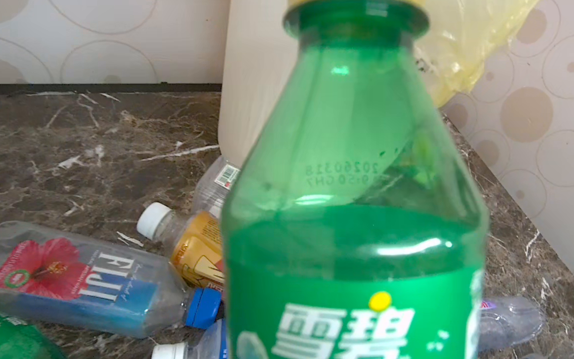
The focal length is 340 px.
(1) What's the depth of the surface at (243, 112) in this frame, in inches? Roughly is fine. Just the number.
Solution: 14
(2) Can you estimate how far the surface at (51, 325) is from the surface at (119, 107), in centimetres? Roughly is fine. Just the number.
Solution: 24
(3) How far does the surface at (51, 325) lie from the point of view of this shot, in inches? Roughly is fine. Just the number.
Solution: 12
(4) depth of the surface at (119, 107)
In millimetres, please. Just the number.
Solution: 443
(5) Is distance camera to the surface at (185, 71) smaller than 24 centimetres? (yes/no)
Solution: No
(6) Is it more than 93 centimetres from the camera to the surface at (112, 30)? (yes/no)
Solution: No
